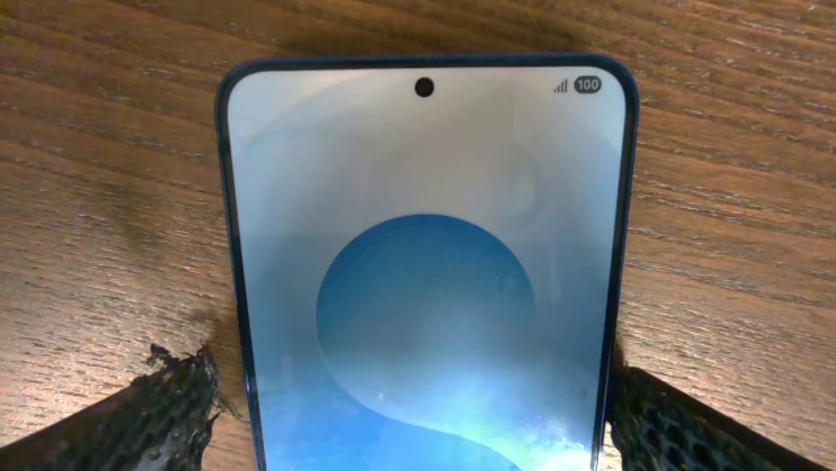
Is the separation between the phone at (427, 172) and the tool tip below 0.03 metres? no
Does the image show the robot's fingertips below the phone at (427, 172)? yes
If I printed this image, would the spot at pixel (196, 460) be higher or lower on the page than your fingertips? lower
